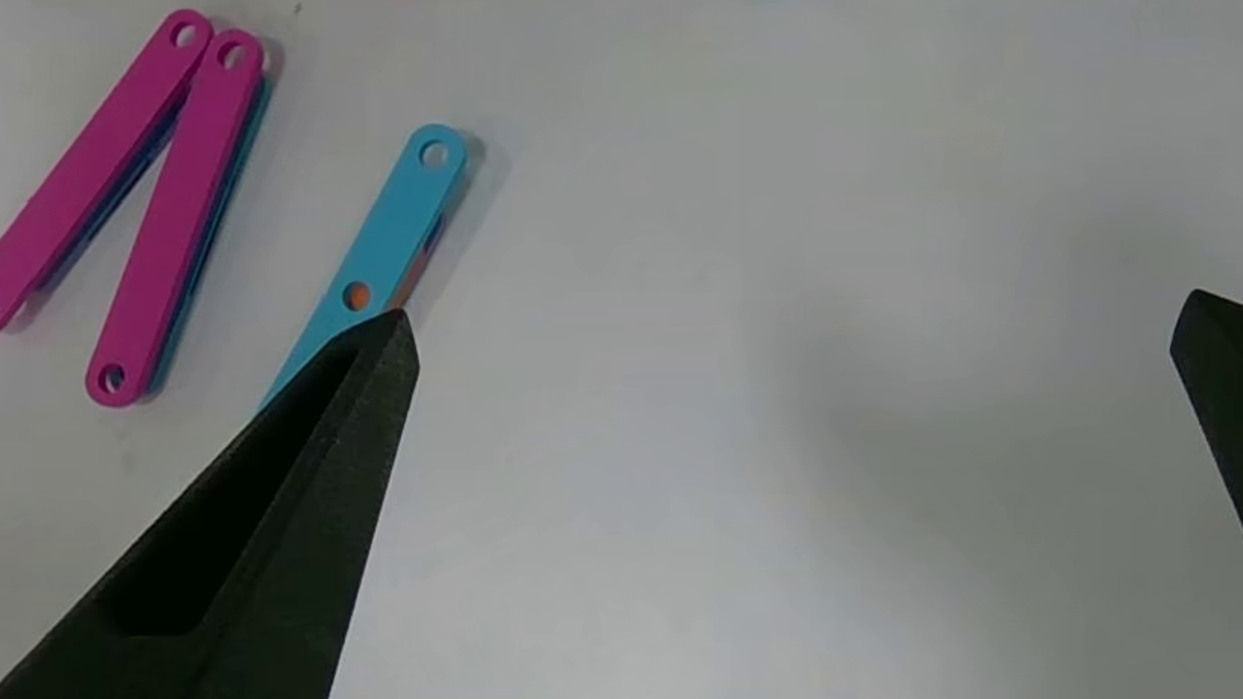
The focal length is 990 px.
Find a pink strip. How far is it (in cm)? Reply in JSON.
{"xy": [169, 243], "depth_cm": 31.6}
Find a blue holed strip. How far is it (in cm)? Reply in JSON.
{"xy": [404, 221], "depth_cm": 30.6}
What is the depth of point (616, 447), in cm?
29.5
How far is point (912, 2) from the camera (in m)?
0.306
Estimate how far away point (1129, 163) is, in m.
0.289
